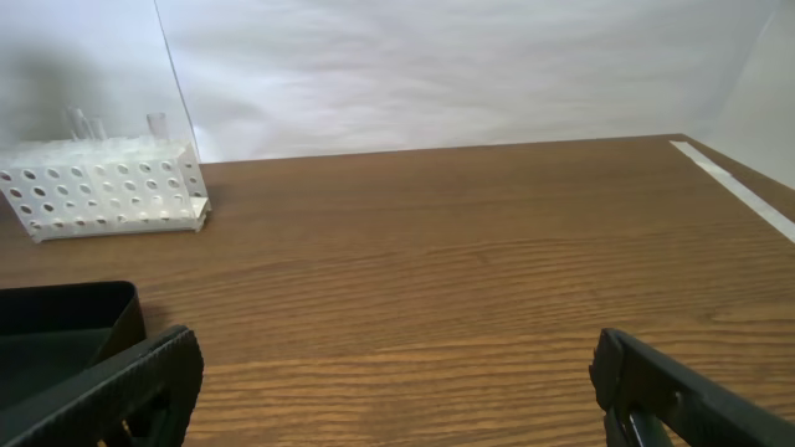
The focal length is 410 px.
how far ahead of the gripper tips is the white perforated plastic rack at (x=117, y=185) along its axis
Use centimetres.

28.8 cm

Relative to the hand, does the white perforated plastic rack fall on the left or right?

Left

